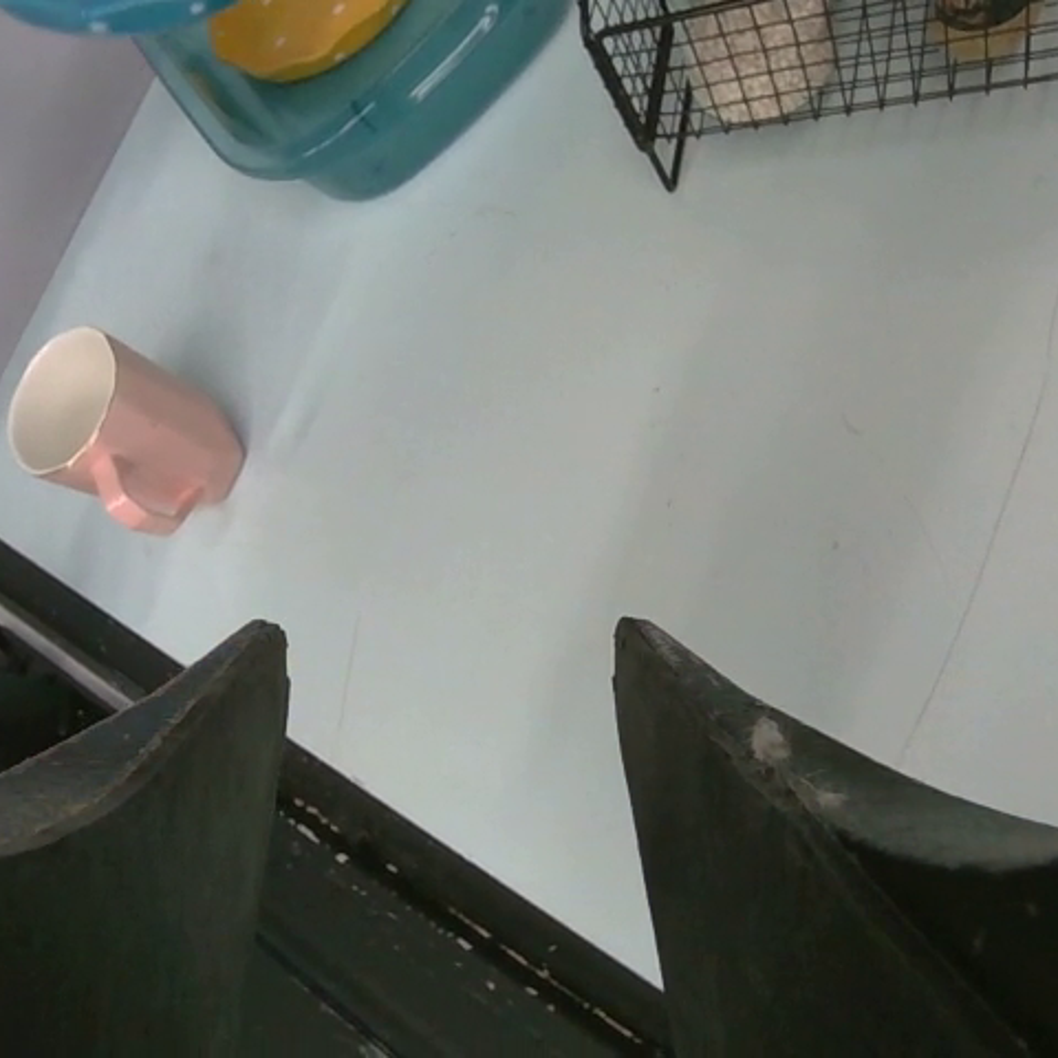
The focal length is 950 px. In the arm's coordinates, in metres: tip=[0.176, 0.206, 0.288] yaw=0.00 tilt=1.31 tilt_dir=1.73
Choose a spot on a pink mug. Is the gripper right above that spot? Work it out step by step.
Pink mug: pixel (124, 435)
Spot straight below the gripper: (810, 798)
Gap right in the image ≈ -0.289 m
Gap up in the image ≈ 0.183 m
Image right, in the arm's axes = (cos(yaw), sin(yaw)) = (cos(0.00), sin(0.00)) = (1.000, 0.000)
Image up, in the arm's axes = (-sin(yaw), cos(yaw)) = (0.000, 1.000)
Move = gap right × image right + gap up × image up = -0.289 × (1.000, 0.000) + 0.183 × (0.000, 1.000) = (-0.289, 0.183) m
Target = tip + move = (0.176, 0.206) + (-0.289, 0.183) = (-0.113, 0.389) m
Distance to move = √((-0.289)² + 0.183²) = 0.342 m
Lined up (within 0.02 m)? 0.342 ≥ 0.02, so no
